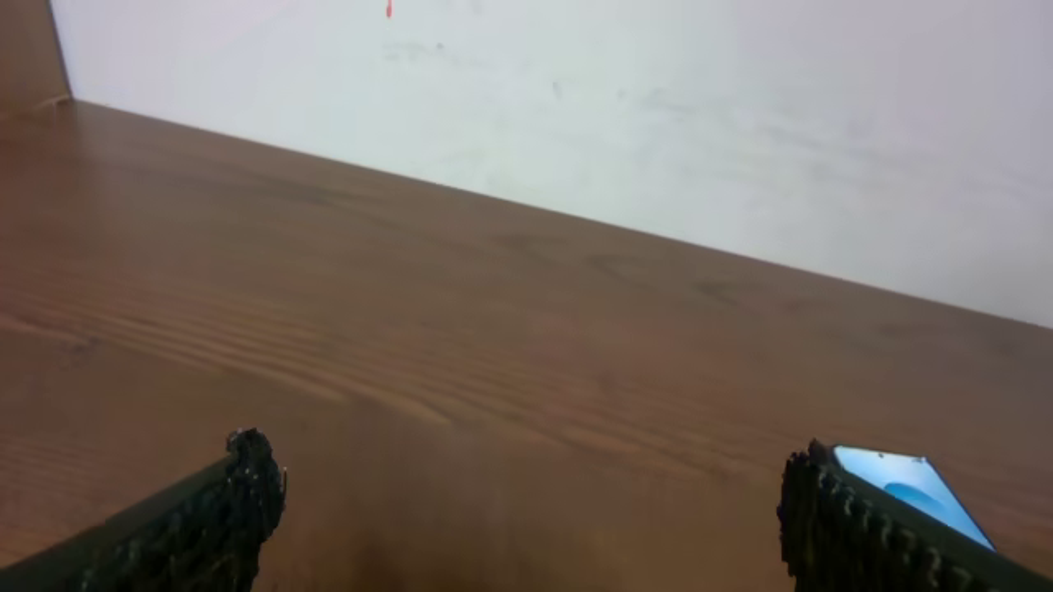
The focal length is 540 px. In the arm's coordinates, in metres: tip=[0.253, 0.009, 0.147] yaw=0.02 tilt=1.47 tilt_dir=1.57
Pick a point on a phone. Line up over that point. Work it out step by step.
Phone: at (900, 474)
Going straight down, the gripper lands: below the picture
Error right in the picture ≈ 0.286 m
Error up in the picture ≈ 0.174 m
Picture right, in the arm's axes = (cos(yaw), sin(yaw)) = (cos(0.02), sin(0.02)) = (1.000, 0.020)
Picture up, in the arm's axes = (-sin(yaw), cos(yaw)) = (-0.020, 1.000)
Move = error right × picture right + error up × picture up = 0.286 × (1.000, 0.020) + 0.174 × (-0.020, 1.000) = (0.283, 0.180) m
Goal = tip + move = (0.253, 0.009) + (0.283, 0.180) = (0.536, 0.189) m
Length of the move = √(0.283² + 0.180²) = 0.335 m
Lined up to begin with (within 0.02 m)? 0.335 ≥ 0.02, so no
